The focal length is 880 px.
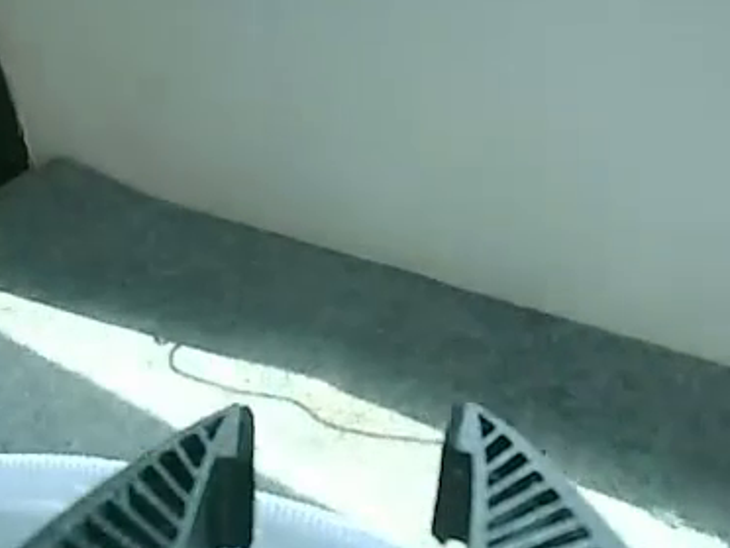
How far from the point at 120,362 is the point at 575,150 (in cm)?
28.2

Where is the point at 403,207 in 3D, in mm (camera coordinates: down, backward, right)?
(-41, -541, 23)

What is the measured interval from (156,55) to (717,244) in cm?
36.5

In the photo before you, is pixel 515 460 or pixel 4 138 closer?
pixel 515 460

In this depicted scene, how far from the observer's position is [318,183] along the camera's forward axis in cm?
56.8

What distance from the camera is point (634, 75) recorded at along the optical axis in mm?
413

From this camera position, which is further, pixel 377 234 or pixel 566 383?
pixel 377 234

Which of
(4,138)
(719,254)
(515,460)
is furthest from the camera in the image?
(4,138)

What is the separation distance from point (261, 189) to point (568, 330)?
0.226 m

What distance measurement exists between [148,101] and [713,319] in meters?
0.390

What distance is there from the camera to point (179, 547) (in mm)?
98

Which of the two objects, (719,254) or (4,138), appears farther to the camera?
(4,138)

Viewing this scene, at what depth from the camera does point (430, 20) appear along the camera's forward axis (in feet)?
1.485

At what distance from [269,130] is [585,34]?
22.3 cm

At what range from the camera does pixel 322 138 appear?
54.2cm

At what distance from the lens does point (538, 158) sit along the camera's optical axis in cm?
46.8

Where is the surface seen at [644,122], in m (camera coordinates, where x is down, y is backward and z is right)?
(-0.071, -0.426, 0.132)

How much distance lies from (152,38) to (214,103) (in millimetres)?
59

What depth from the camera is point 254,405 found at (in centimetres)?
47.5

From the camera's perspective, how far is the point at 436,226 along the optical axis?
1.751ft

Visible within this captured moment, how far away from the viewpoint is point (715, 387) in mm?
462

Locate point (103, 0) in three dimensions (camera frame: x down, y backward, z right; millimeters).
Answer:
(-182, -579, -174)

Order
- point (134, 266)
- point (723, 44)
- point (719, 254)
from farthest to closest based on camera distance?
point (134, 266) → point (719, 254) → point (723, 44)
